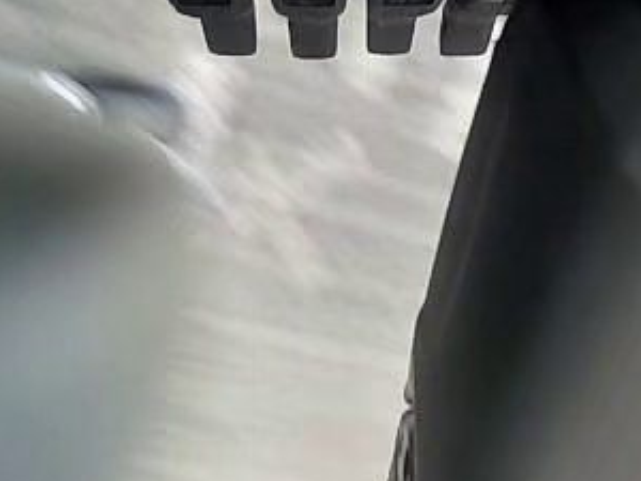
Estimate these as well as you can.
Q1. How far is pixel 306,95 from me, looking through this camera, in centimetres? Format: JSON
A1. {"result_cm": 59.3}

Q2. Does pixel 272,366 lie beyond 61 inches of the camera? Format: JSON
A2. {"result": false}

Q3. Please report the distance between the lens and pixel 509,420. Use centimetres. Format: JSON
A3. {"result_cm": 6.3}

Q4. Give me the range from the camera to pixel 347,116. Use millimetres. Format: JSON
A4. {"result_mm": 611}

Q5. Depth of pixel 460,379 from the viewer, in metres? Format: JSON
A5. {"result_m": 0.069}

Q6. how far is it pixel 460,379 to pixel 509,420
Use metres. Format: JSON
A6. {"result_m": 0.007}

